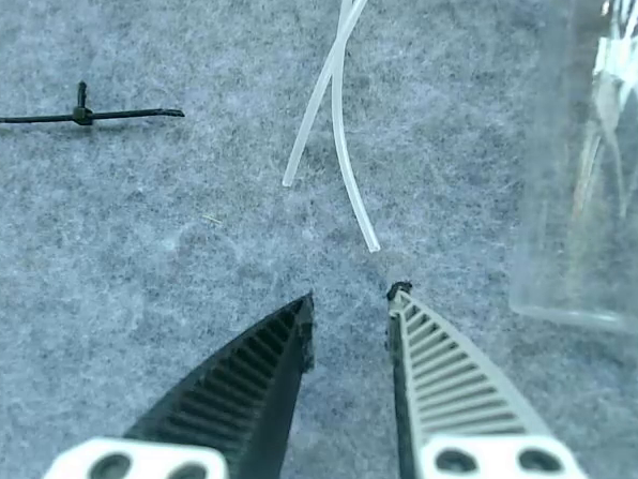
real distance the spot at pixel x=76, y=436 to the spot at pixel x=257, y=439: 9 centimeters
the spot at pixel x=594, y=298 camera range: 13 centimeters
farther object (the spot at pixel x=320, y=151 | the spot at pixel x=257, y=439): the spot at pixel x=320, y=151
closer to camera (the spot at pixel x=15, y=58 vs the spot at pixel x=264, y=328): the spot at pixel x=264, y=328
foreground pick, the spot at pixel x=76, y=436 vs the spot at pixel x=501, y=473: the spot at pixel x=501, y=473
